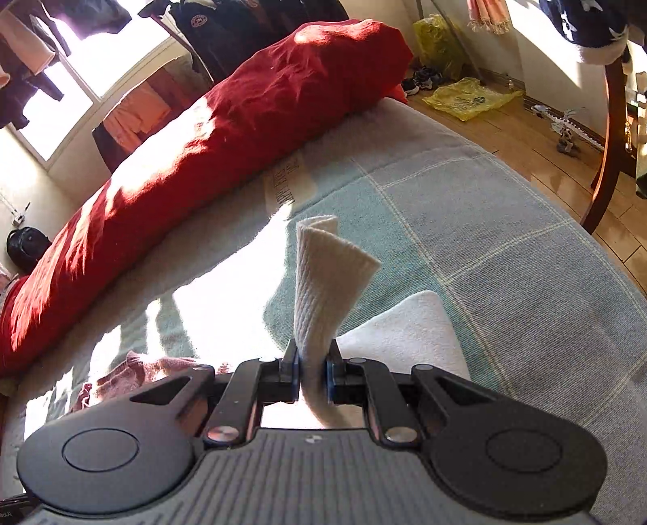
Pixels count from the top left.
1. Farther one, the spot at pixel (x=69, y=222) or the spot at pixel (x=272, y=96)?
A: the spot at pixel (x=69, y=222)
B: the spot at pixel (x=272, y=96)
A: the spot at pixel (x=69, y=222)
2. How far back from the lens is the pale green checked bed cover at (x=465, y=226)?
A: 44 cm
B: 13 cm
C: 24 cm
C: 24 cm
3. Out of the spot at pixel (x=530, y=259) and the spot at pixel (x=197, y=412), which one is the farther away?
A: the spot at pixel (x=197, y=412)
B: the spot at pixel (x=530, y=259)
B: the spot at pixel (x=530, y=259)
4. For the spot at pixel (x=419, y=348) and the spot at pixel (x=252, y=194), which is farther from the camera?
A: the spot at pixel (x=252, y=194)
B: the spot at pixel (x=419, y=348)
A: the spot at pixel (x=252, y=194)
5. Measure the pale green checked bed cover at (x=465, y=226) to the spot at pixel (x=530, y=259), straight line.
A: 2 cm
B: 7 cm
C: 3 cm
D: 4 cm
B: 7 cm
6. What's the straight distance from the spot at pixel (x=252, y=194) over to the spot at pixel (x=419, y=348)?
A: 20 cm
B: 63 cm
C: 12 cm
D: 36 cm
D: 36 cm
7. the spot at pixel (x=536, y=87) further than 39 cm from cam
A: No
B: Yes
B: Yes
